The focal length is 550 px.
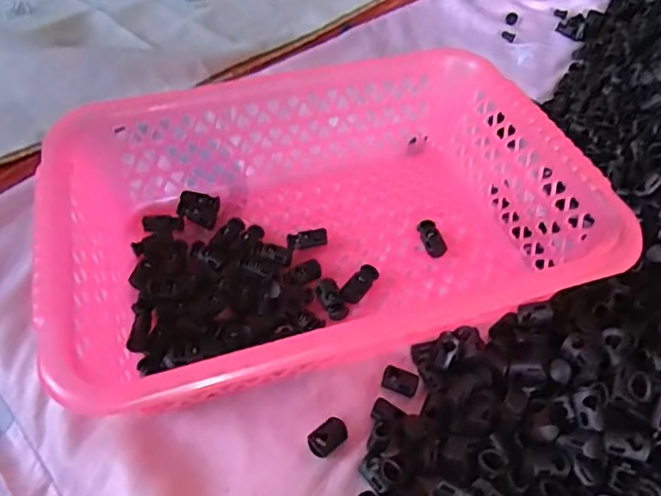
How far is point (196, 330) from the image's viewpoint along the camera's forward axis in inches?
12.61

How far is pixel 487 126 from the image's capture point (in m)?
0.39

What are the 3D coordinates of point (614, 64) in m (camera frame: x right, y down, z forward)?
(0.253, -0.164, 0.490)

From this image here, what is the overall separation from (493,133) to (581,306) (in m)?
0.13

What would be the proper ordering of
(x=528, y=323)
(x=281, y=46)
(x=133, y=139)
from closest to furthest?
(x=528, y=323)
(x=133, y=139)
(x=281, y=46)

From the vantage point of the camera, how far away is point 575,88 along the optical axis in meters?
0.49

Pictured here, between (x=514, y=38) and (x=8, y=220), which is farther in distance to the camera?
(x=514, y=38)

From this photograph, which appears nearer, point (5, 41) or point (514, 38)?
point (5, 41)

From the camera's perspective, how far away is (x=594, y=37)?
563 mm

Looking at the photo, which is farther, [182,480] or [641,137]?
[641,137]

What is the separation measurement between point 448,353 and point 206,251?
168mm

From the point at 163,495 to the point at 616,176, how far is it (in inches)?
14.35

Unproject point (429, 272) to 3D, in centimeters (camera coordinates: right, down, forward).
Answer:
(6.7, 1.6, 36.8)

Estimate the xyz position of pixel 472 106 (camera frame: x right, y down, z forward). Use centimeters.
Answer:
(10.4, -10.4, 40.3)

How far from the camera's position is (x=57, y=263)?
10.75 inches

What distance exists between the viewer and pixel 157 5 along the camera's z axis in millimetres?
593

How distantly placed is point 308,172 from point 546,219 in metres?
0.17

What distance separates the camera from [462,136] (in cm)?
41.8

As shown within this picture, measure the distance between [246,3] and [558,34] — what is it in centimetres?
34.0

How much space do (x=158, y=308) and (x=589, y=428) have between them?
0.794 feet

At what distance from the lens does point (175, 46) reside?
1.755ft

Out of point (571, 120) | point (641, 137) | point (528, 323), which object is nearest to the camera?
point (528, 323)

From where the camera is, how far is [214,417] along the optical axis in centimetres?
30.0
